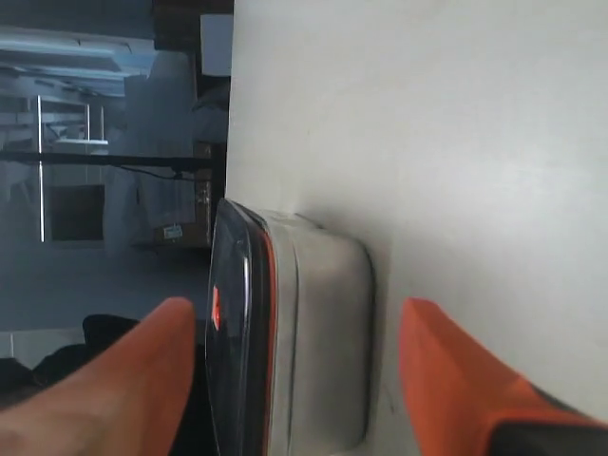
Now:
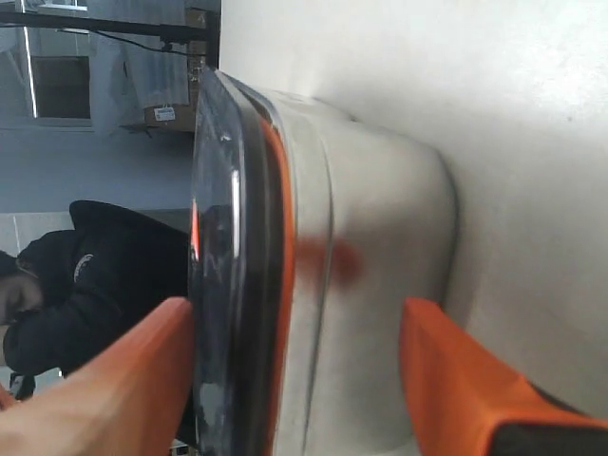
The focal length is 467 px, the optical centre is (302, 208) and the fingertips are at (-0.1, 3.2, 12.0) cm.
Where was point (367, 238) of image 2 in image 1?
[318, 293]
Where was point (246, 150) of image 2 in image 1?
[252, 249]
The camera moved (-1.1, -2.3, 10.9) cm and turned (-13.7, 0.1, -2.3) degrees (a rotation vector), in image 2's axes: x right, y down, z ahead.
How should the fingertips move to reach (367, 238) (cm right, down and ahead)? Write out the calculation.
Match in image 1: (318, 293)
Lens distortion: small
With the camera's turn undone = (318, 293) rotated by (13.7, -0.1, 2.3) degrees = (316, 181)
Disparity in y = 181 − 238 = -57 px
Pixels from centre = 181 − 208 = -27 px
Depth = (focal length × move down − pixels from centre × move ahead) / disparity = (467 × (-2.3) − (-27) × 10.9) / (-57) = (-1074.1 − (-294.3)) / (-57) = -779.8 / (-57) = 13.7 cm
Right of the camera = (x − centre x) × depth / focal length = (367 − 302) × 13.7 / 467 = 1.9 cm
Down from the camera = (y − centre y) × depth / focal length = (238 − 208) × 13.7 / 467 = 0.9 cm
From the fingertips = (right, down, depth) − fingertips = (1.9, 0.9, 13.7) − (-0.1, 3.2, 12.0) = (2.0, -2.3, 1.7) cm
Between the fingers? no
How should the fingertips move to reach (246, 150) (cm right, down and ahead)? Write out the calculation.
Match in image 1: (252, 249)
Lens distortion: small, but there's too little parallax to triangulate reliably
Depth by eye ≈ 12.2 cm
Right of the camera = (x − centre x) × depth / focal length = (246 − 302) × 12.2 / 467 = -1.5 cm
Down from the camera = (y − centre y) × depth / focal length = (150 − 208) × 12.2 / 467 = -1.5 cm
From the fingertips = (right, down, depth) − fingertips = (-1.5, -1.5, 12.2) − (-0.1, 3.2, 12.0) = (-1.4, -4.7, 0.2) cm
Between the fingers? no
